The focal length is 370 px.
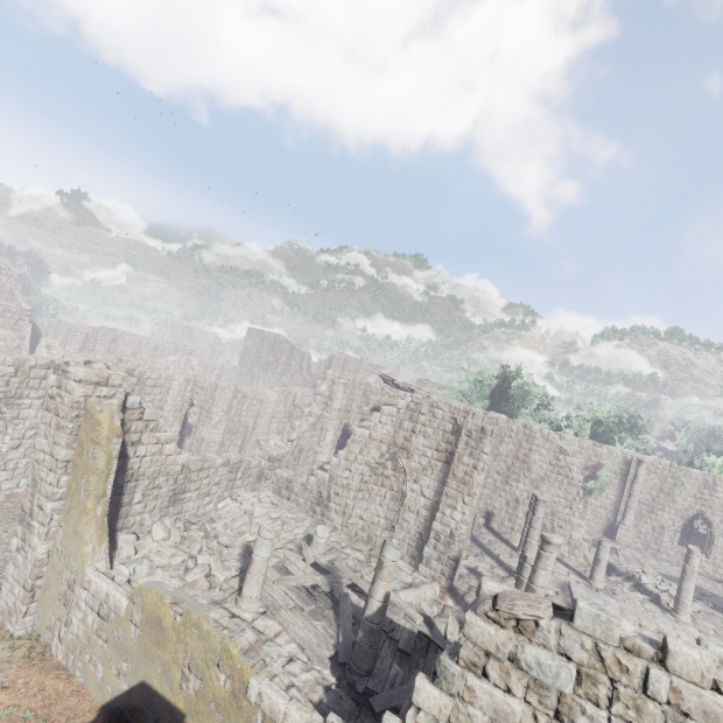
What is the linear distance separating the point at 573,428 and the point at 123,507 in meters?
33.8

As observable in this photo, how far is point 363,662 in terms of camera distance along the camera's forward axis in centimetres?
897

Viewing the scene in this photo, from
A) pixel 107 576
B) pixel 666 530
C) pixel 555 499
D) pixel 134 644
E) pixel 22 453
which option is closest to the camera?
pixel 134 644

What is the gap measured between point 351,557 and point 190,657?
26.5ft

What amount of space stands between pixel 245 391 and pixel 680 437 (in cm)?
7915

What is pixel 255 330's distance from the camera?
54.3 meters

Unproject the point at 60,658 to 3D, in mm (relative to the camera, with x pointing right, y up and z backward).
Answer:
(-7681, -7591, -9507)

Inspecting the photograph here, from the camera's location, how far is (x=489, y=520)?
23.7 m

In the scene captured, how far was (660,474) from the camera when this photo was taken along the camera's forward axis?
28220 mm

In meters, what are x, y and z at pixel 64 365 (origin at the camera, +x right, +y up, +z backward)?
(-8.30, -0.15, -10.44)

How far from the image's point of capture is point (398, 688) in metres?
8.80

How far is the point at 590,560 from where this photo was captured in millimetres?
21313

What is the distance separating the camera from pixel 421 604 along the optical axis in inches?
504

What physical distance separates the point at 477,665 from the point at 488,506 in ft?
64.9

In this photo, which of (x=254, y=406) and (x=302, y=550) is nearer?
(x=302, y=550)

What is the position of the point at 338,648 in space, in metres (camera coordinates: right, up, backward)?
(-0.59, -7.52, -9.73)

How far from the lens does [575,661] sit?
5215 millimetres

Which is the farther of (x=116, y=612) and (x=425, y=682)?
(x=116, y=612)

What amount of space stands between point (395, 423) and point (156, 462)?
953 centimetres

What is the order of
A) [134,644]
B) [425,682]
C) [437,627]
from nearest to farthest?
[425,682] < [134,644] < [437,627]

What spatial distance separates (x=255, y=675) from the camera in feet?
23.2

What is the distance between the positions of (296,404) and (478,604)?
1225 inches

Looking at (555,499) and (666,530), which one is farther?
(666,530)
